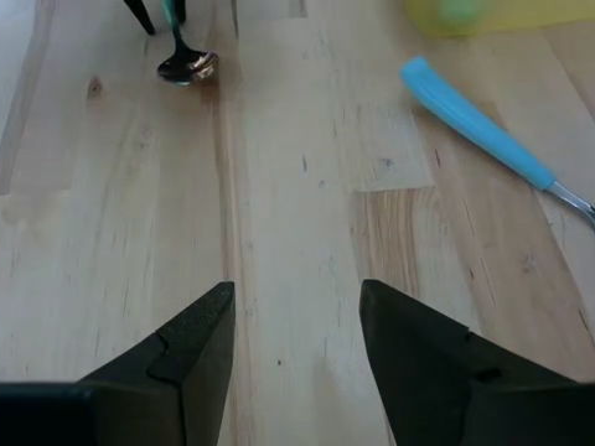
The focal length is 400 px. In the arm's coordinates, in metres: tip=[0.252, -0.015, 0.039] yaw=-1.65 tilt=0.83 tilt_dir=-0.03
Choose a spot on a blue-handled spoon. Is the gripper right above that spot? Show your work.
Blue-handled spoon: at (518, 167)
Where the gripper would land: (296, 339)
Offset right in the image ≈ 0.104 m
Offset up in the image ≈ 0.074 m
Image right, in the arm's axes = (cos(yaw), sin(yaw)) = (cos(-1.65), sin(-1.65)) = (-0.079, -0.997)
Image up, in the arm's axes = (-sin(yaw), cos(yaw)) = (0.997, -0.079)
Move = offset right × image right + offset up × image up = 0.104 × (-0.079, -0.997) + 0.074 × (0.997, -0.079) = (0.066, -0.110) m
Target = tip + move = (0.252, -0.015) + (0.066, -0.110) = (0.318, -0.125) m
Length of the move = √(0.066² + (-0.110)²) = 0.128 m
Lined up (within 0.02 m)? 0.128 ≥ 0.02, so no
